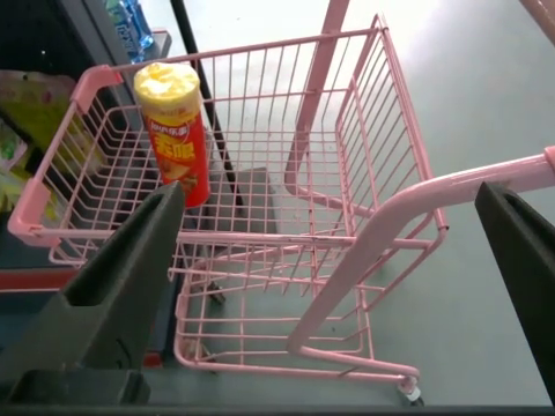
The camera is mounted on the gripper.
viewer distance to the point at <387, 331> ... 1020 millimeters
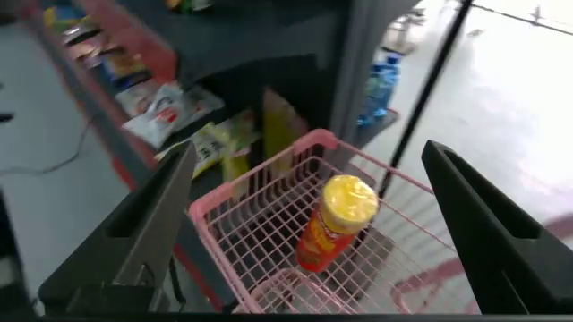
viewer distance to the point at <313, 80> ... 603 millimeters
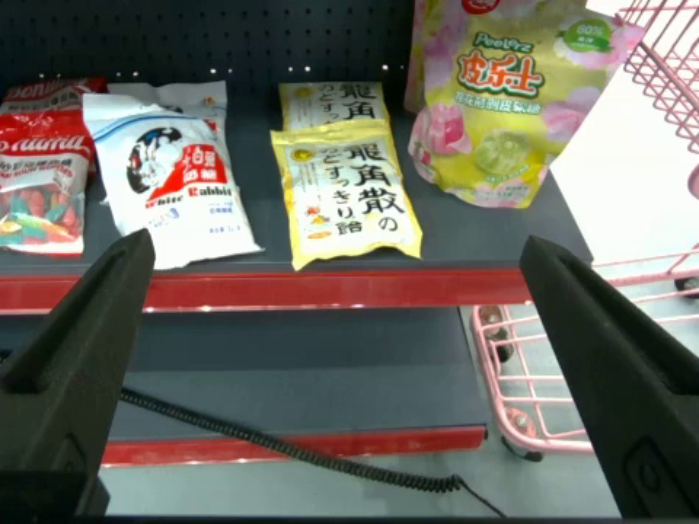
viewer distance to the point at <63, 124> ... 489 millimeters
